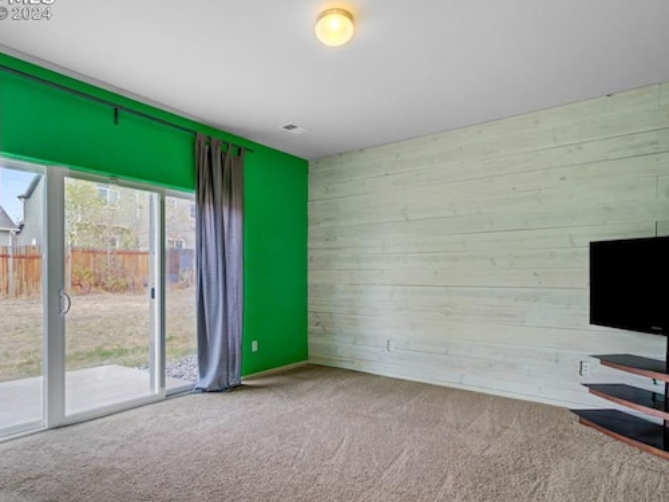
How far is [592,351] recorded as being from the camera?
3.59m

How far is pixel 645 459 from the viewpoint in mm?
2720

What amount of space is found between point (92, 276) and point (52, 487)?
1618 millimetres

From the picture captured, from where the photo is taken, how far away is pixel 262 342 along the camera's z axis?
4.77 meters

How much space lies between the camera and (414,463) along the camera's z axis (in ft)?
8.62

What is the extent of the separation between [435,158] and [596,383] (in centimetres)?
256

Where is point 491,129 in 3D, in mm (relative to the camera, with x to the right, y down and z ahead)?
(1539, -1197, 4144)

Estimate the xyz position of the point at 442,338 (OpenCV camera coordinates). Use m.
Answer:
(1.13, 0.92, 4.40)

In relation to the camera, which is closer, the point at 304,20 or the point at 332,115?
the point at 304,20

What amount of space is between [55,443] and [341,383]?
8.60 feet

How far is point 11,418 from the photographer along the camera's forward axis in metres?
2.89

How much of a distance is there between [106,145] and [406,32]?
2.51 meters

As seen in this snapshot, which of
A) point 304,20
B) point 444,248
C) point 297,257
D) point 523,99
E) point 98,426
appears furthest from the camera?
point 297,257

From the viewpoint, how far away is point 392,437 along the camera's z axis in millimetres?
3035

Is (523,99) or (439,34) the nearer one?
(439,34)

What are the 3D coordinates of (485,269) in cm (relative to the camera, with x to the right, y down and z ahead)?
(148, 19, 416)

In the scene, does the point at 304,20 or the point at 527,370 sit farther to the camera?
the point at 527,370

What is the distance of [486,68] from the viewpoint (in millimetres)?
3063

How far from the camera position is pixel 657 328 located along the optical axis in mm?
2833

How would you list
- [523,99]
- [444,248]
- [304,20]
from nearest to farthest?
1. [304,20]
2. [523,99]
3. [444,248]

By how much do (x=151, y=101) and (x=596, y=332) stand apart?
432 centimetres

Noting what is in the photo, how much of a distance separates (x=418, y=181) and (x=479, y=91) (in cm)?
130

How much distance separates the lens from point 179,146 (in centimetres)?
392
